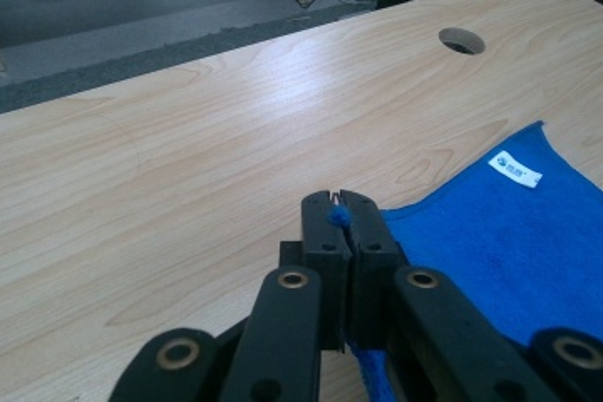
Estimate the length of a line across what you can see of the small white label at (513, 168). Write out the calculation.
Physical size ~ 3.4 cm
Edge pixels: (494, 156), (536, 183)
Apparent size = sqrt((536 - 494)**2 + (183 - 156)**2) = 50 px
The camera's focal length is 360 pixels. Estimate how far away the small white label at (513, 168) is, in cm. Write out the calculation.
Distance from the camera = focal length * physical size / apparent size = 360 * 3.4 / 50 = 24.5 cm
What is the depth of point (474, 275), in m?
0.211
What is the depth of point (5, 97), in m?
1.047
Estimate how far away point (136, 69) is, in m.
1.177
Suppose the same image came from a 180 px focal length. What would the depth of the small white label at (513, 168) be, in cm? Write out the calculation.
Distance from the camera = focal length * physical size / apparent size = 180 * 3.4 / 50 = 12.2 cm
